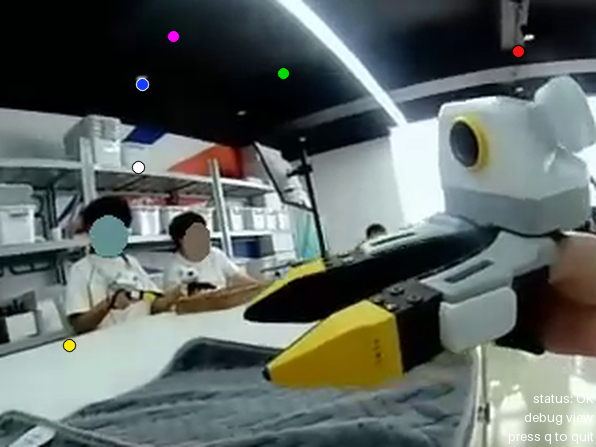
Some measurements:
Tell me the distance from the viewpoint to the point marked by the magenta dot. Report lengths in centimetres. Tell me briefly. About 293 centimetres.
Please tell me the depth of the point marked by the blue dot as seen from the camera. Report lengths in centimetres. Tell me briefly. It's 335 centimetres away.
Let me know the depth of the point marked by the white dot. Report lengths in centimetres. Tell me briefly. Depth: 308 centimetres.
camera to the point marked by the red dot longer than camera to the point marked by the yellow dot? yes
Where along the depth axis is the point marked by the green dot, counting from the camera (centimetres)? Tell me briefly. 406 centimetres.
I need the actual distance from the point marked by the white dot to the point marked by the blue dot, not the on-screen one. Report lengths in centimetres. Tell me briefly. About 92 centimetres.
